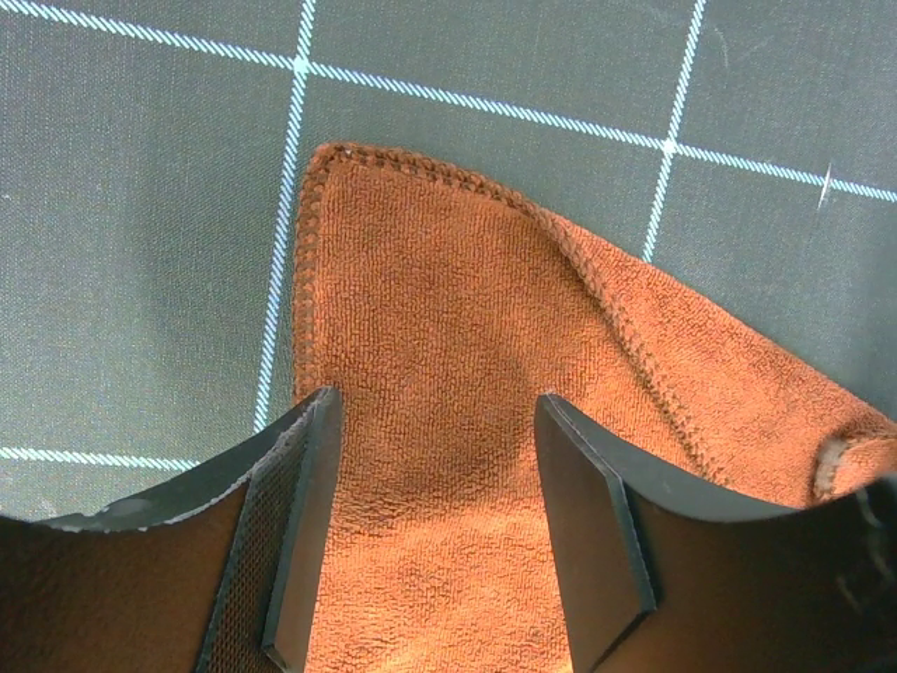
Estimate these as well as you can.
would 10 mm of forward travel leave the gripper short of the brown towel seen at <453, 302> yes
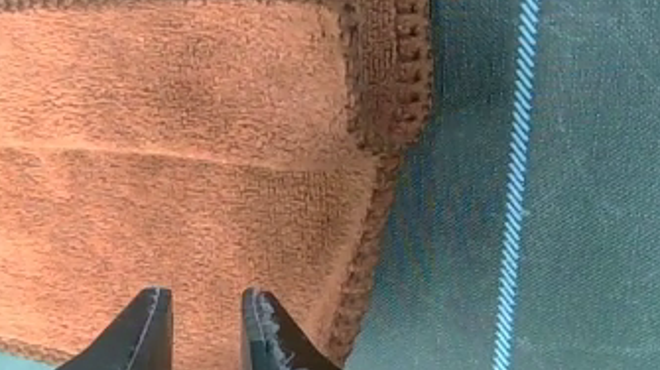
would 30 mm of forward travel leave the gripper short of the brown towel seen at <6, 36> yes
